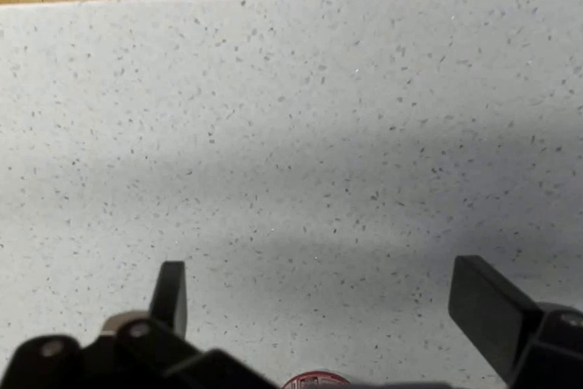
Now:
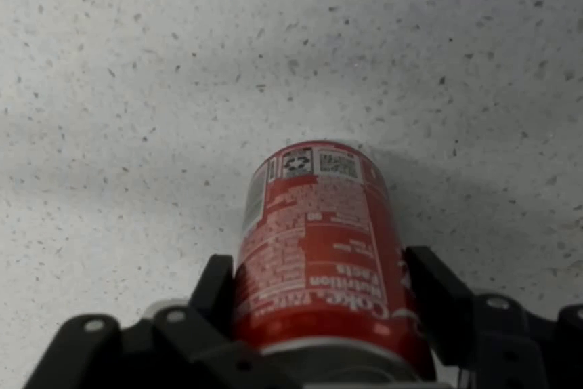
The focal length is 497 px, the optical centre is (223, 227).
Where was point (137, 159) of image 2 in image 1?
hidden
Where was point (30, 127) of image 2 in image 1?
hidden
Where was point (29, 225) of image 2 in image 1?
out of view
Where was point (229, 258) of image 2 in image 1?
on the gripper
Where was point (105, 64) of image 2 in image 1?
hidden
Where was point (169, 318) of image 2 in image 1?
on the gripper
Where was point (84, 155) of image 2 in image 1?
hidden
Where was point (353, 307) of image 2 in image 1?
out of view
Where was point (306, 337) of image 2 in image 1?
moved
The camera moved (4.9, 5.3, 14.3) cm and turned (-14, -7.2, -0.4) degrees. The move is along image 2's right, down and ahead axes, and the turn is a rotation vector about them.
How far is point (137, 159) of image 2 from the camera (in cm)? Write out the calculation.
Same point in image 1: hidden, so can't triangulate
Depth ≈ 21.7 cm
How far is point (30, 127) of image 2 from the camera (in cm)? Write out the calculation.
Same point in image 1: hidden, so can't triangulate
Depth ≈ 22.1 cm
